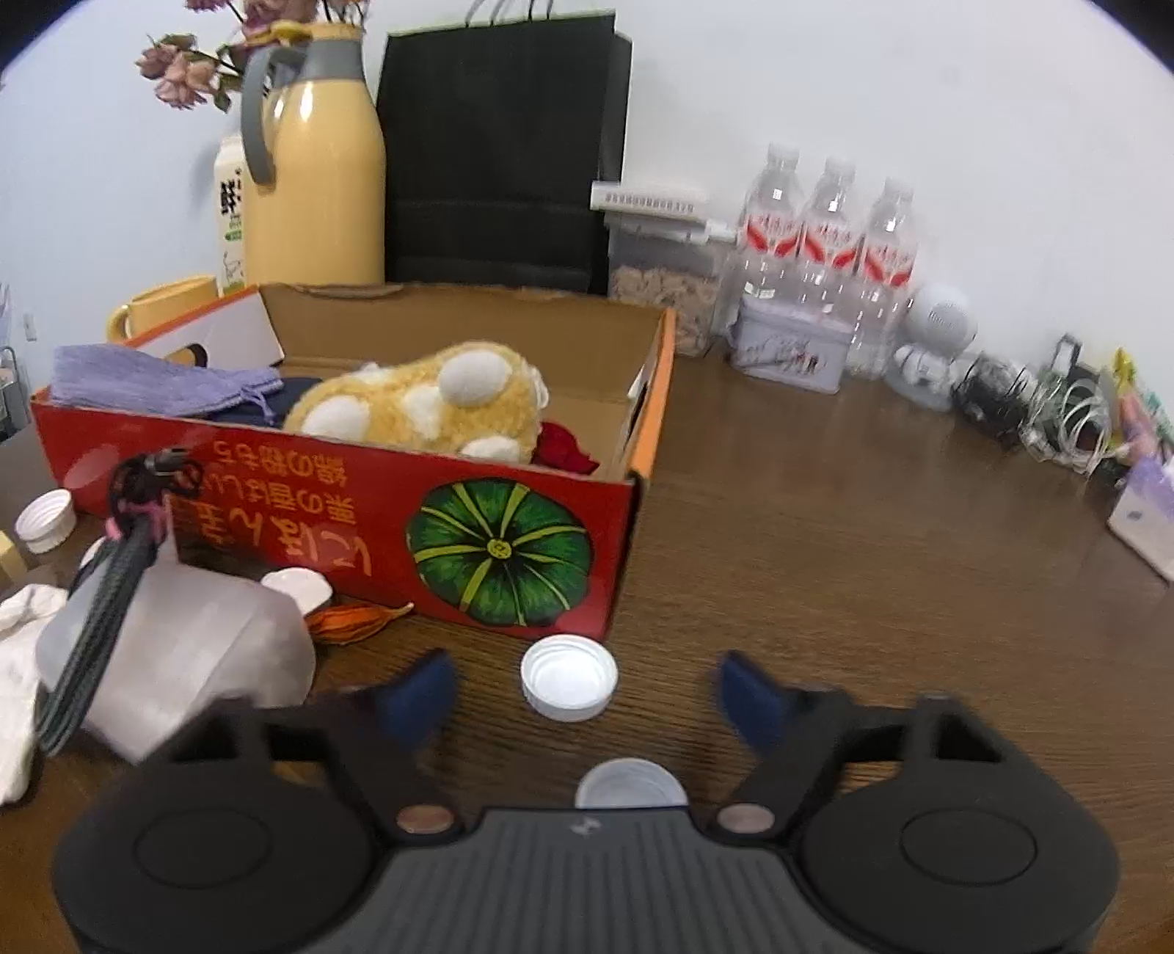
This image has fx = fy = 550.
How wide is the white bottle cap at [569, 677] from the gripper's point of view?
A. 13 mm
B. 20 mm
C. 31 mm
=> C.
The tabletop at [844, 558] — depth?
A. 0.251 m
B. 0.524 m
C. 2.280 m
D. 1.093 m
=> A.
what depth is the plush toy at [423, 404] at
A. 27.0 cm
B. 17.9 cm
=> B.
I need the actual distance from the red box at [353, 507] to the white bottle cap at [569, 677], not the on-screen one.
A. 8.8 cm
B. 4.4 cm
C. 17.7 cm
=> A.
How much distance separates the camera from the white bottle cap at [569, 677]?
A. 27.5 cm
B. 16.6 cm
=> B.
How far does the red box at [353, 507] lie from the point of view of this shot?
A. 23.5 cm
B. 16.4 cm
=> B.
